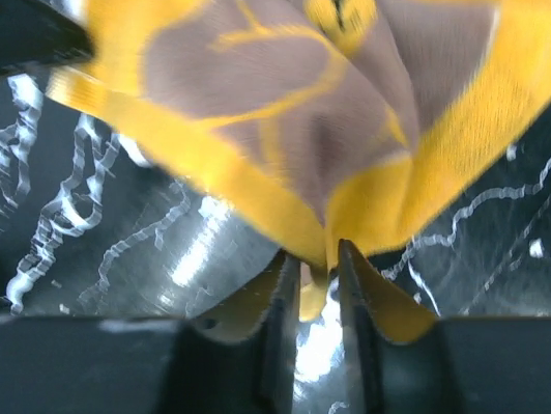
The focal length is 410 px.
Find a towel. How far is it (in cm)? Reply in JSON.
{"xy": [329, 87], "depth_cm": 15.5}
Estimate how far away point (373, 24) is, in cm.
17.9
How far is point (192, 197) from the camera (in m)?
0.22
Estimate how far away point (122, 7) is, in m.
0.16
